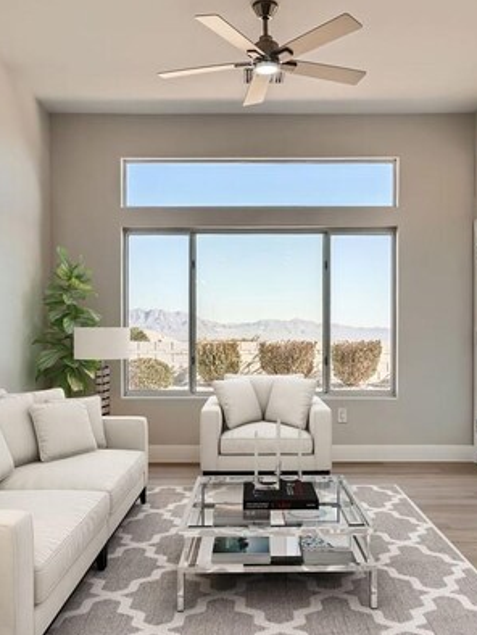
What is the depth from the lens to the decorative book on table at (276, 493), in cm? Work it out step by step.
Edges: (242, 494), (318, 494)
True size parallel to the image plane ~ 37.8 cm
Size in pixels = 318 - 242 = 76 px
Focal length ~ 580 px
Distance = focal length * true size / size in pixels = 580 * 37.8 / 76 = 288.5 cm
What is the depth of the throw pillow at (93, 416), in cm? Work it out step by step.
Edges: (76, 397), (104, 448)
True size parallel to the image plane ~ 38.1 cm
Size in pixels = sqrt((104 - 76)**2 + (448 - 397)**2) = 58 px
Distance = focal length * true size / size in pixels = 580 * 38.1 / 58 = 381.0 cm
